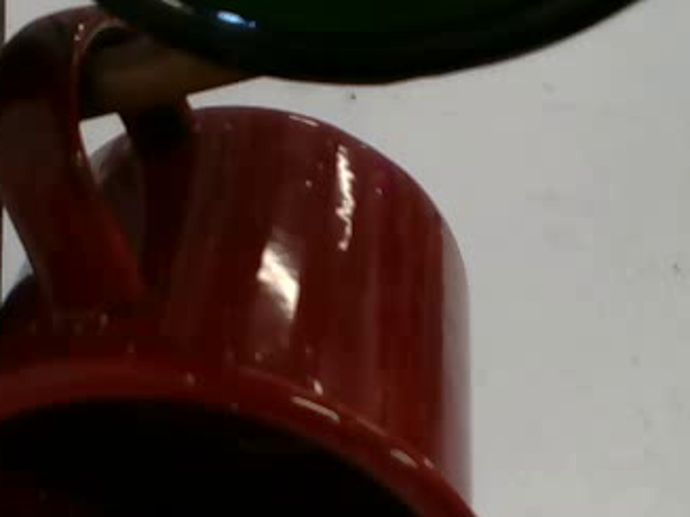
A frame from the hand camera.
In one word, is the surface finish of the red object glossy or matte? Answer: Glossy
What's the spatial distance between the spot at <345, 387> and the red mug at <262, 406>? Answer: approximately 13 mm
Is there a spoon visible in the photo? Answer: No, there is no spoon visible in the photo.
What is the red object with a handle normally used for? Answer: Holding drinks
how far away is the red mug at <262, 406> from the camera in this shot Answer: approximately 171 mm
